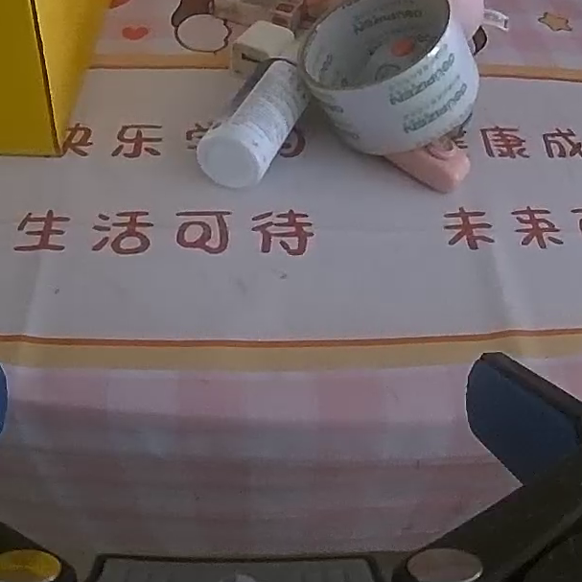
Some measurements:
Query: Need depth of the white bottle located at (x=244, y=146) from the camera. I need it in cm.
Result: 32.4
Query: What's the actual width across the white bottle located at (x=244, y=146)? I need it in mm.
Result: 28
